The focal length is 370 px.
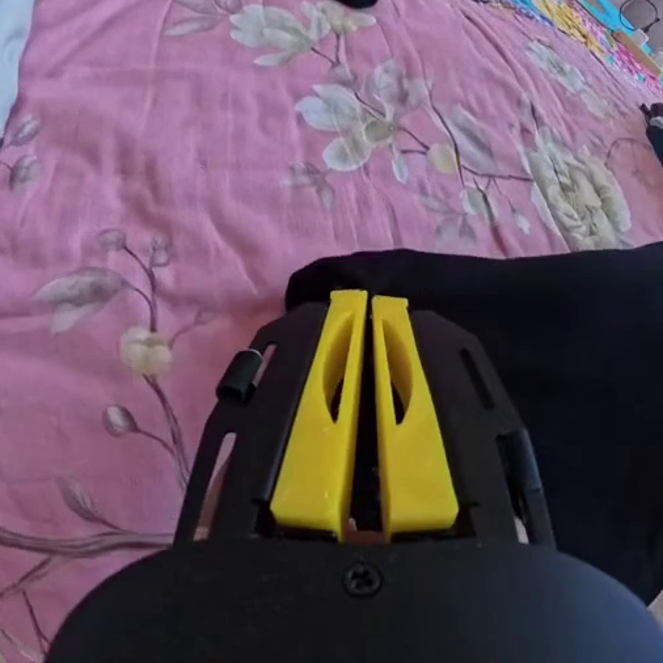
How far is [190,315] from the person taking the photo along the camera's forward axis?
0.211 meters

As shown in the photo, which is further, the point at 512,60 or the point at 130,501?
the point at 512,60

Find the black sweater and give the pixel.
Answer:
(581, 384)

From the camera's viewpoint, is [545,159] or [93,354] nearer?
[93,354]

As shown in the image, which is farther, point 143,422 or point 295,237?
point 295,237

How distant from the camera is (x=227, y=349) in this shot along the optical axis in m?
0.211

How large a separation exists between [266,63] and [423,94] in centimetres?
16.4

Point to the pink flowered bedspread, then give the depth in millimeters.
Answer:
(176,173), 231 millimeters

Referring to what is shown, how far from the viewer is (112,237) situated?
210 millimetres

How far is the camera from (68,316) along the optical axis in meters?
0.192

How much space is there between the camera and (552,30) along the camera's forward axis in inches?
19.16

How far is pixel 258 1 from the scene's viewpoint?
0.299 metres

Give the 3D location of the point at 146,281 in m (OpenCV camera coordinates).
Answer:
(-0.114, -0.028, 0.209)

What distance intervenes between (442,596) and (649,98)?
1.067m

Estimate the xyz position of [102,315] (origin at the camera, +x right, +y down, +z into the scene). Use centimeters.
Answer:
(-13.6, -0.7, 19.7)

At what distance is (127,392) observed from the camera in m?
0.189

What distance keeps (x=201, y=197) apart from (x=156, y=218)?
0.109ft

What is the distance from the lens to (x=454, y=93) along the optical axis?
33.5cm

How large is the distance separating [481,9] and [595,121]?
0.281m
